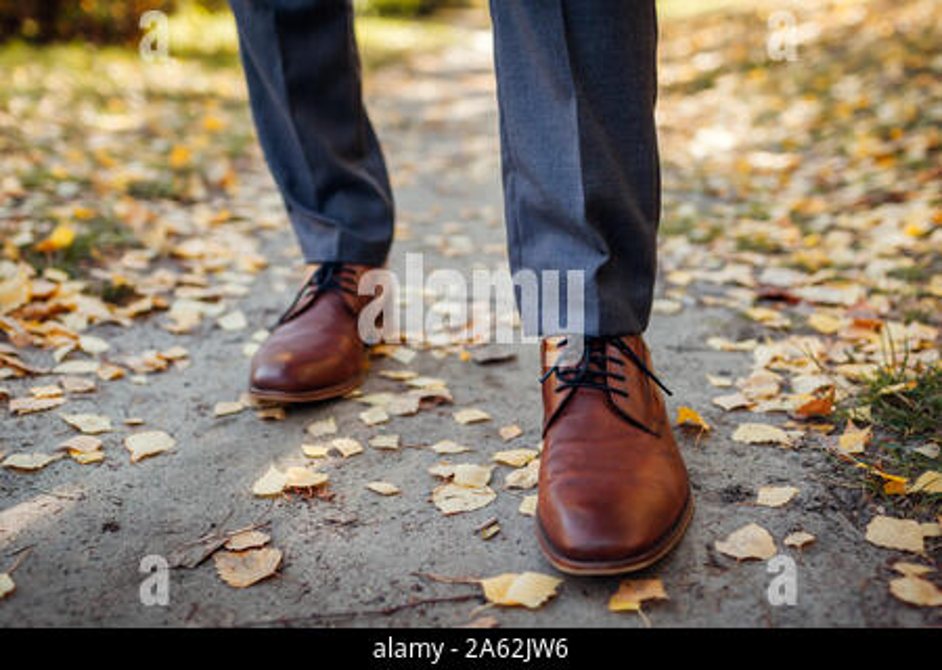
The brown dry leaf at <520, 589> has a depth from the camera of 695 millimetres.
The range from the camera to the shoe lace at <601, 371> is 786 millimetres.
The scene depth at the shoe sole at <624, 562> is 692 millimetres.
